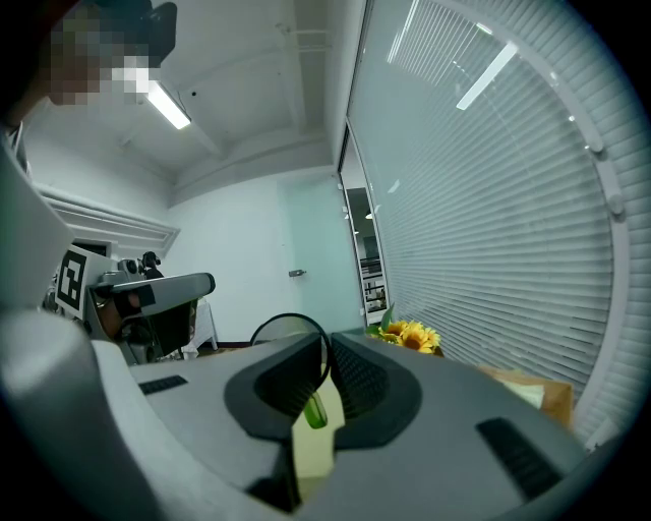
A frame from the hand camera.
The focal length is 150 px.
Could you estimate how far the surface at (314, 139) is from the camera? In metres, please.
1.88
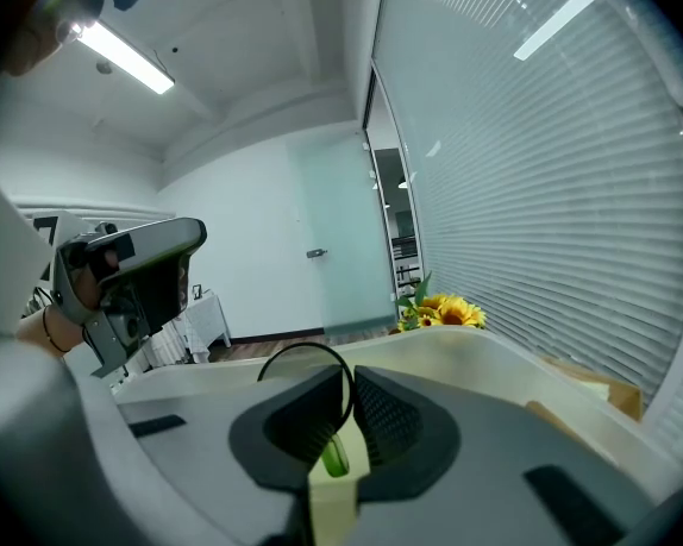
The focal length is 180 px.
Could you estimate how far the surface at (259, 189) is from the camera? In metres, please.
1.73
